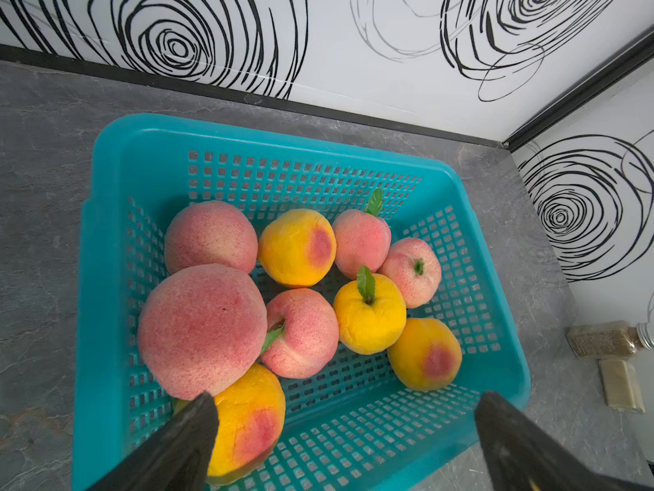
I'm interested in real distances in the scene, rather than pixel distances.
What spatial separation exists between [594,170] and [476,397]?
62.4 cm

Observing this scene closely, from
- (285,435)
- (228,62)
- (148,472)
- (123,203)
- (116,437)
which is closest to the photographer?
(148,472)

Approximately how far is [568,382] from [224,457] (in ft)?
1.941

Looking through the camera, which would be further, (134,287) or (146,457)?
(134,287)

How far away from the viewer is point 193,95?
0.339 meters

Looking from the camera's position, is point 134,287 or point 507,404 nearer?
point 507,404

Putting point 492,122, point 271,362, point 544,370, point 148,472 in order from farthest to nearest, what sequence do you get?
point 492,122 → point 544,370 → point 271,362 → point 148,472

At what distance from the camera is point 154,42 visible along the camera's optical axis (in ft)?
1.065

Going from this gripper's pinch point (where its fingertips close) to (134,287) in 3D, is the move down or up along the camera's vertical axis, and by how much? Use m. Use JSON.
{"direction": "up", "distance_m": 0.027}

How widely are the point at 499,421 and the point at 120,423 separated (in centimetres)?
16.8

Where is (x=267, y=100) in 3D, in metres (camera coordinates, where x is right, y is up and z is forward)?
(-0.085, 0.197, 0.410)

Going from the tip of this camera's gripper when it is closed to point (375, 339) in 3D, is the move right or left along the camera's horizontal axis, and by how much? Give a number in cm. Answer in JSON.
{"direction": "right", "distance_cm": 4.0}

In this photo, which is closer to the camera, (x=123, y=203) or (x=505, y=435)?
(x=505, y=435)

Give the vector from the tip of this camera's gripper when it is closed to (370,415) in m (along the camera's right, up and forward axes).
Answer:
(0.036, -0.101, 0.165)

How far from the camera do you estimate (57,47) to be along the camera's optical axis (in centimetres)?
30.6

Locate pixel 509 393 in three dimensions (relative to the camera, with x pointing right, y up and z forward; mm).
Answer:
(179, -135, 254)

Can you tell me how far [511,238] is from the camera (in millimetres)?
541

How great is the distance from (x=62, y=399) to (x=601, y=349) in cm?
74.2

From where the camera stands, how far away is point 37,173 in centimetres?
25.1

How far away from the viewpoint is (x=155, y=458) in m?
0.068

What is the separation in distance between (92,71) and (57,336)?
0.857ft

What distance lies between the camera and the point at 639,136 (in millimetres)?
512

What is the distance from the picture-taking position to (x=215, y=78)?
1.234 ft

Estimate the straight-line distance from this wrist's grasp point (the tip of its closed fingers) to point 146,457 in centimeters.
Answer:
5.6

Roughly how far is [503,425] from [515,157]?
0.831 m

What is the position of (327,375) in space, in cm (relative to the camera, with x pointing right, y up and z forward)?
(0.1, -12.8, 28.9)

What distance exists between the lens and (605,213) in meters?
0.564
